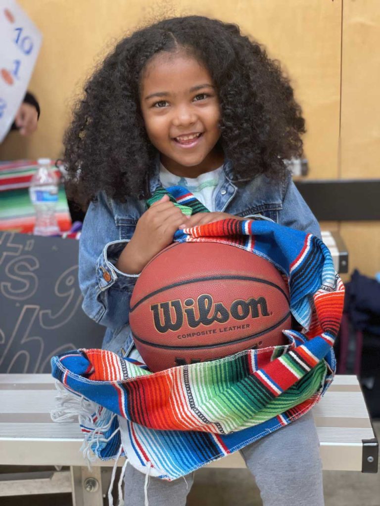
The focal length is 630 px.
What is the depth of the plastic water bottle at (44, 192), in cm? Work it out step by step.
Opposite edges: (42, 158), (45, 236)
True size ~ 34.1 cm
Apparent size = sqrt((45 - 42)**2 + (236 - 158)**2) = 78 px
Distance from the camera = focal length * true size / apparent size = 630 * 34.1 / 78 = 275.4 cm
